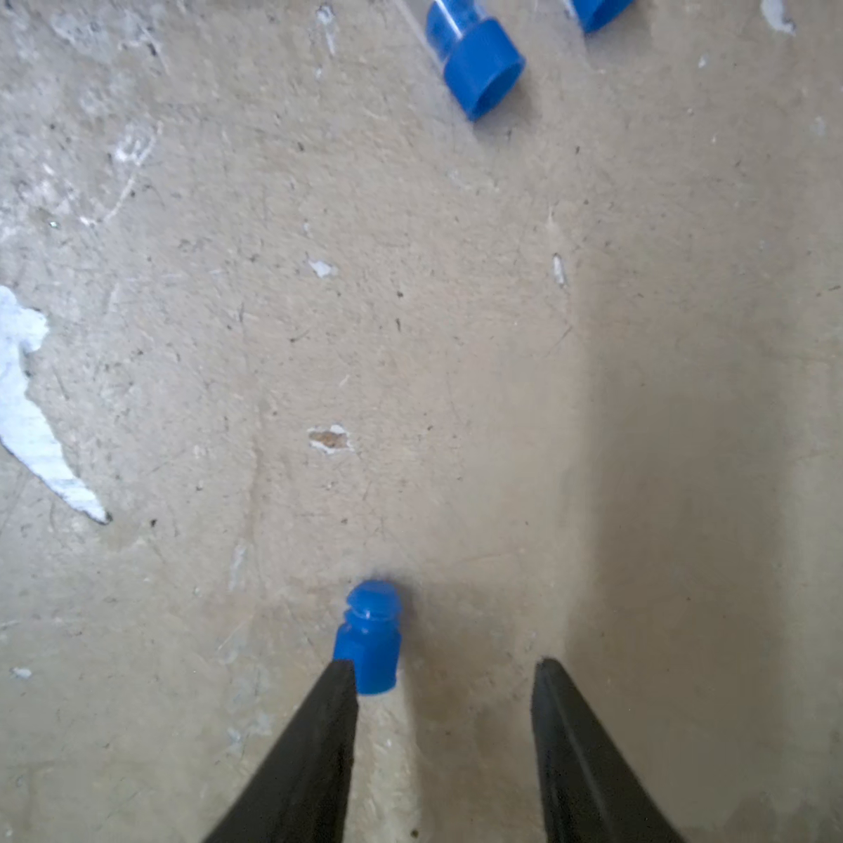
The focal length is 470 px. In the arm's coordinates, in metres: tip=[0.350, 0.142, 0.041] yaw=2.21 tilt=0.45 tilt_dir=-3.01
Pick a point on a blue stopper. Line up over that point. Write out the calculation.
Blue stopper: pixel (367, 645)
Going straight down, the gripper lands at: (418, 618)
Offset right in the picture ~ -0.014 m
Offset up in the picture ~ 0.002 m
Picture right, in the arm's axes = (cos(yaw), sin(yaw)) = (cos(2.21), sin(2.21)) = (-0.597, 0.803)
Picture up, in the arm's axes = (-sin(yaw), cos(yaw)) = (-0.803, -0.597)
Move = offset right * picture right + offset up * picture up = -0.014 * (-0.597, 0.803) + 0.002 * (-0.803, -0.597) = (0.007, -0.012) m
New position = tip + move = (0.350, 0.142) + (0.007, -0.012) = (0.357, 0.130) m
Length of the move = sqrt(0.007**2 + (-0.012)**2) = 0.014 m
Lined up before moving (within 0.02 m)? 0.014 < 0.02, so yes
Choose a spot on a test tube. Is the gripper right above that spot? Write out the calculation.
Test tube: pixel (479, 60)
Going straight down, the gripper lands at: (418, 618)
Offset right in the picture ~ 0.011 m
Offset up in the picture ~ 0.122 m
Picture right, in the arm's axes = (cos(yaw), sin(yaw)) = (cos(2.21), sin(2.21)) = (-0.597, 0.803)
Picture up, in the arm's axes = (-sin(yaw), cos(yaw)) = (-0.803, -0.597)
Move = offset right * picture right + offset up * picture up = 0.011 * (-0.597, 0.803) + 0.122 * (-0.803, -0.597) = (-0.105, -0.064) m
New position = tip + move = (0.350, 0.142) + (-0.105, -0.064) = (0.245, 0.078) m
Length of the move = sqrt((-0.105)**2 + (-0.064)**2) = 0.123 m
Lined up (within 0.02 m)? 0.123 >= 0.02, so no
